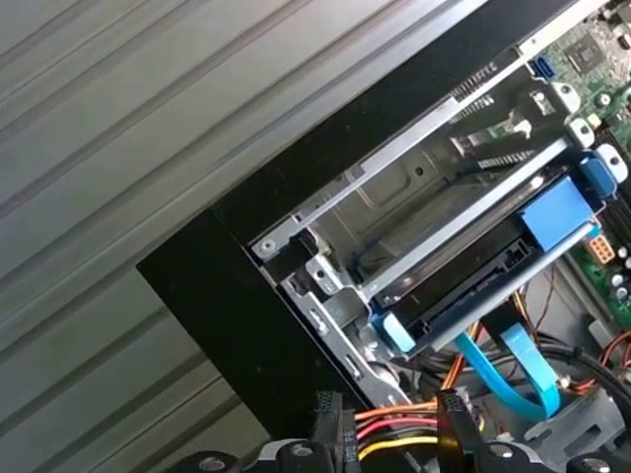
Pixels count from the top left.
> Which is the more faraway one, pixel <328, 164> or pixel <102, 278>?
Pixel <102, 278>.
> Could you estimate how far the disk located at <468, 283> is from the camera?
Close to 21.6cm.
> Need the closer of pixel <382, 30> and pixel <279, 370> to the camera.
Pixel <279, 370>, I think.
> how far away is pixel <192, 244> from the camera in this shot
Its depth is about 19.4cm.
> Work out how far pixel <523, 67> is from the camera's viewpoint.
Looks like 20.7cm.
